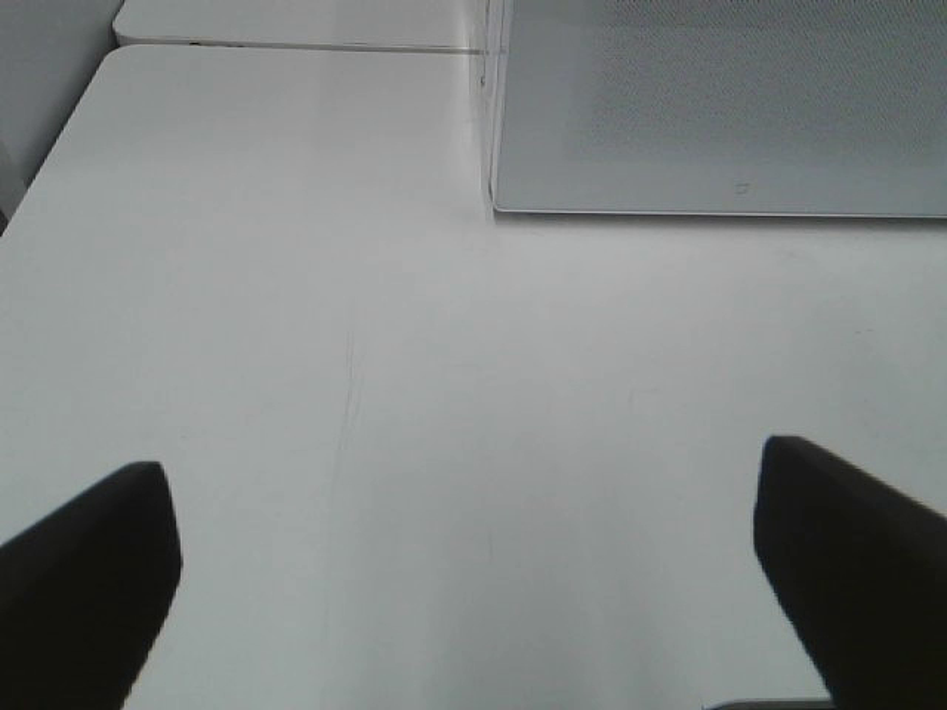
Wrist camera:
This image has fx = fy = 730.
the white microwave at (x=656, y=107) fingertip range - 43.0 centimeters
